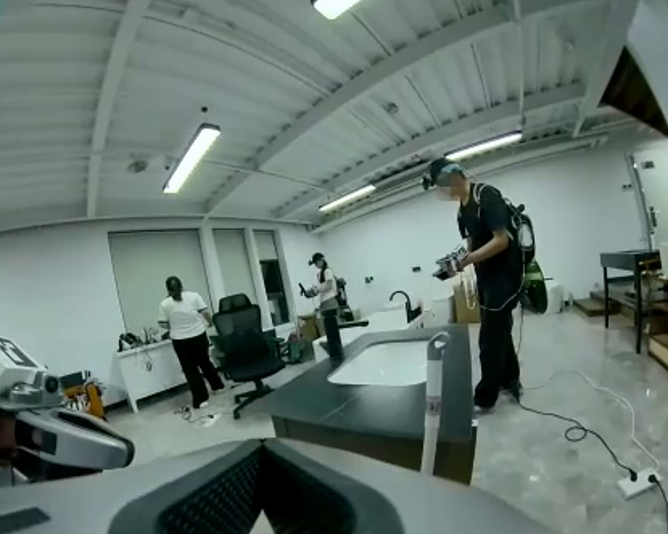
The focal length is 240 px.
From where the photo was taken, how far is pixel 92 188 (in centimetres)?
180.2

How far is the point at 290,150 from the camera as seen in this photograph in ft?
10.22

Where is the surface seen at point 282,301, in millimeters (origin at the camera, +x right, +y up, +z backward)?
(-1026, -691, -4840)

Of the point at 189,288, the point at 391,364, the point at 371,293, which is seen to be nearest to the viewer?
the point at 391,364

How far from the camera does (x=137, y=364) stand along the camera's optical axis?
2.07 meters

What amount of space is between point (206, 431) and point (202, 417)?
33.1 centimetres

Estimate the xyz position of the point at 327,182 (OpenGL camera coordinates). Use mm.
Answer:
(-78, 1512, -4443)

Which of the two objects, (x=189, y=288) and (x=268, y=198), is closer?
(x=189, y=288)

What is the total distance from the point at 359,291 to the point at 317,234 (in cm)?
166.0

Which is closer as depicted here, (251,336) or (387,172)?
(251,336)

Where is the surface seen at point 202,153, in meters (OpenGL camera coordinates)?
(-1.180, 1.141, -2.064)

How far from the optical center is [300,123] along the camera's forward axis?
2.59 meters

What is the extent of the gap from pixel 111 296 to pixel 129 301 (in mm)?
256

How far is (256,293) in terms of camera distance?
440.2 cm

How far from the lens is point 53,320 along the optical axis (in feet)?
5.34

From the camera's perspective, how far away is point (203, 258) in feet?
12.06

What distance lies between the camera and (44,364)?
1375 millimetres

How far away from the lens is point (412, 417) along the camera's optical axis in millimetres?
394

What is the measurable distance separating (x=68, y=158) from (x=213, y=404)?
9.807ft

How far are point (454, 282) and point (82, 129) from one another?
5.42 m

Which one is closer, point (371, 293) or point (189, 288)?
point (189, 288)

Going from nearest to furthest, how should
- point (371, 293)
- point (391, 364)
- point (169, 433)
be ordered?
point (391, 364)
point (169, 433)
point (371, 293)

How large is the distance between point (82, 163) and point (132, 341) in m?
2.11
